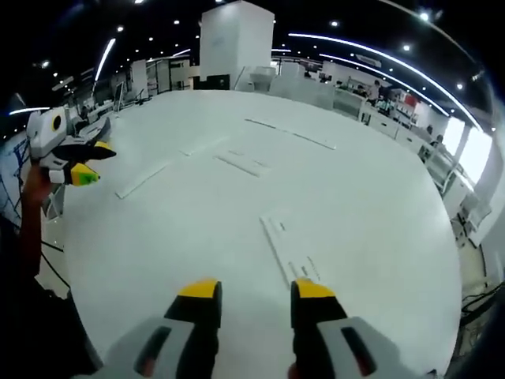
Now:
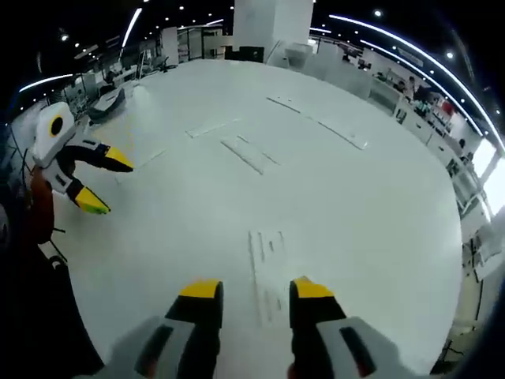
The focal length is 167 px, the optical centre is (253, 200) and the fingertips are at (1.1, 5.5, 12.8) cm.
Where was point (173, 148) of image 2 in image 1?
[170, 165]
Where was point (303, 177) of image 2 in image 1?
[293, 175]
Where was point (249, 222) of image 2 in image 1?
[257, 212]
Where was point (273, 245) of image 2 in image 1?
[283, 226]
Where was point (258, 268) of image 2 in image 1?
[275, 244]
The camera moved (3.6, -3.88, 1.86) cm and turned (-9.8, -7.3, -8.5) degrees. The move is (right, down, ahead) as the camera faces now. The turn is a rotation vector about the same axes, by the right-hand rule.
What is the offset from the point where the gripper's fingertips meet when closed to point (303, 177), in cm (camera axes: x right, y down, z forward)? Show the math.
Same point in image 1: (293, 175)
Lens distortion: small
With the camera's turn undone = (293, 175) rotated by (9.8, 7.3, 8.5) degrees = (324, 152)
Shift in y = 152 - 177 = -25 px
Pixels from centre = 152 - 200 = -48 px
Depth = (focal length × move down - pixels from centre × move ahead) / shift = (167 × (-3.88) - (-48) × 1.86) / (-25) = (-647.96 - (-89.28)) / (-25) = -558.68 / (-25) = 22.3 cm
Right of the camera ≈ 6.9 cm
Down from the camera ≈ -3.2 cm
Offset = (right, down, depth) - fingertips = (6.9, -3.2, 22.3) - (1.1, 5.5, 12.8) = (5.8, -8.7, 9.5) cm
Between the fingers? no
